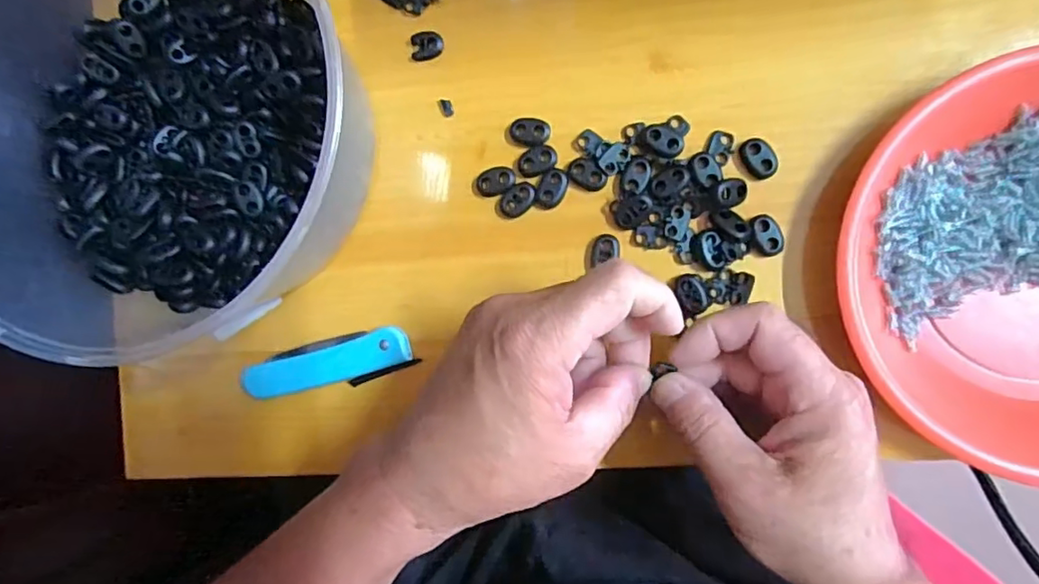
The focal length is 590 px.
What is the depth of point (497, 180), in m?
0.323
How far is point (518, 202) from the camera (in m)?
0.321
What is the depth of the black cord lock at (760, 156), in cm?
30.2
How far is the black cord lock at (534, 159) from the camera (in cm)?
32.0
